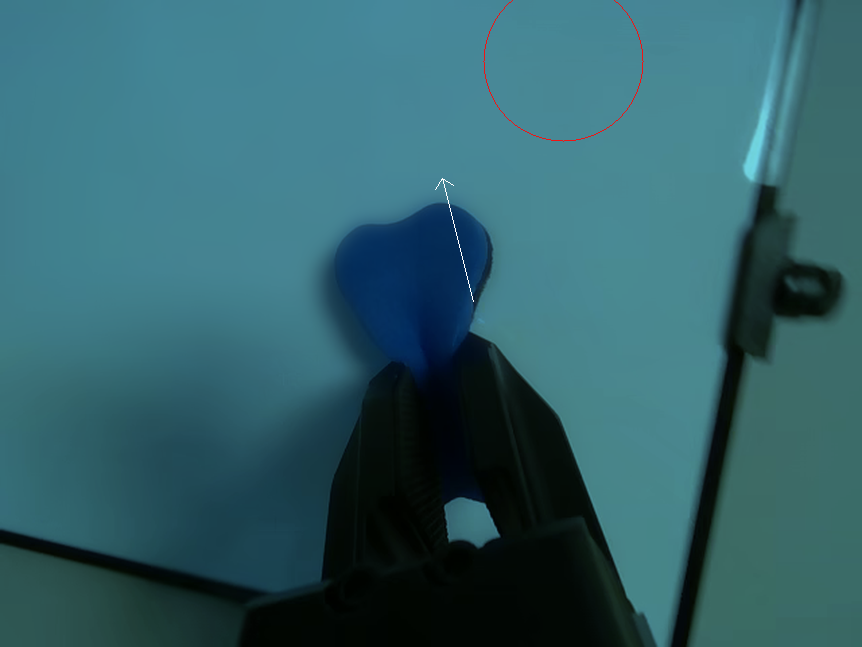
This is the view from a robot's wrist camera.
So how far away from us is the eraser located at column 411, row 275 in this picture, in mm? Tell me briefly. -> Around 130 mm.
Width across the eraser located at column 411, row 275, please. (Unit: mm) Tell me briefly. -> Maybe 38 mm.
